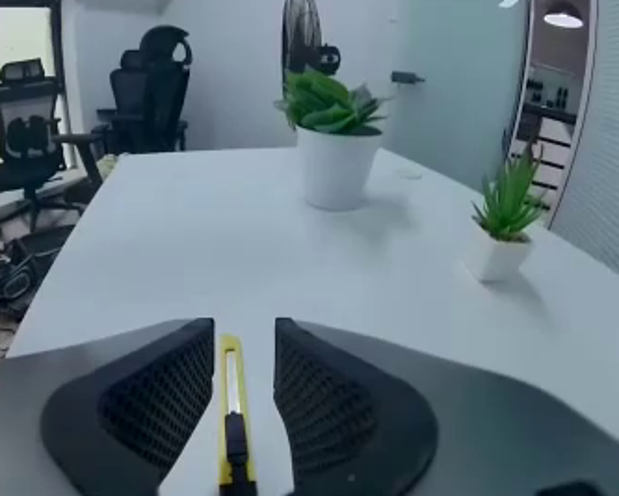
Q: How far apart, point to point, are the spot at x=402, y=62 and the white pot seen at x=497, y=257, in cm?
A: roughly 201.3 cm
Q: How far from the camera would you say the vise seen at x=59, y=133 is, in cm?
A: not in frame
